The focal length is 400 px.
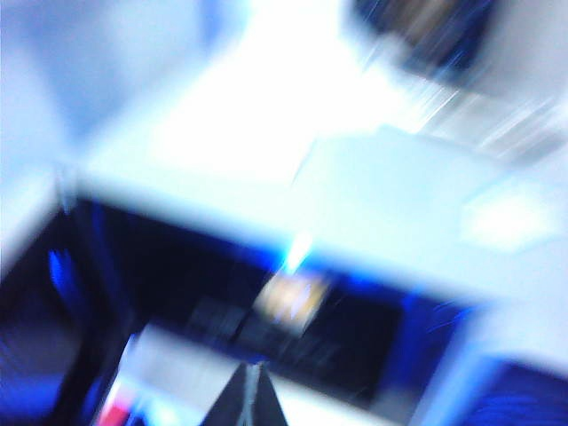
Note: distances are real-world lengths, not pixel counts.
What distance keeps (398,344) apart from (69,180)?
0.311 meters

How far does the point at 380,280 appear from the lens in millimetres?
294

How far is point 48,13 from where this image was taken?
1.540ft

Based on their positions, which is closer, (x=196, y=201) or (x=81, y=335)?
(x=196, y=201)

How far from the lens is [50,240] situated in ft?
1.171

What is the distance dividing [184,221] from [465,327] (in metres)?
0.230

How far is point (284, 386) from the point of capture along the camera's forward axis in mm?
470

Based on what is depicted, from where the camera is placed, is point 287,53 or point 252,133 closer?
point 252,133

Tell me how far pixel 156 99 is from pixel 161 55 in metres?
0.297

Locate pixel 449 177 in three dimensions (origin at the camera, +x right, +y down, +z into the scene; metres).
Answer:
(0.140, -0.030, 0.353)

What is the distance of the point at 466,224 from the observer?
1.027 feet

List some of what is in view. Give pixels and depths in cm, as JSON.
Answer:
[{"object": "box", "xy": [288, 297], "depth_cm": 51.1}]

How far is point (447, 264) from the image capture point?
0.938ft

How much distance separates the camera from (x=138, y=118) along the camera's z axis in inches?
15.96

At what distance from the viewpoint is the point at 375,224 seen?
0.311m

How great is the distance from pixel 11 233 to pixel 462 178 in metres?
0.382

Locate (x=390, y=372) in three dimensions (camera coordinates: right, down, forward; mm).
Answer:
(94, 150, 378)

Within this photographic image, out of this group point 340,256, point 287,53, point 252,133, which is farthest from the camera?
point 287,53
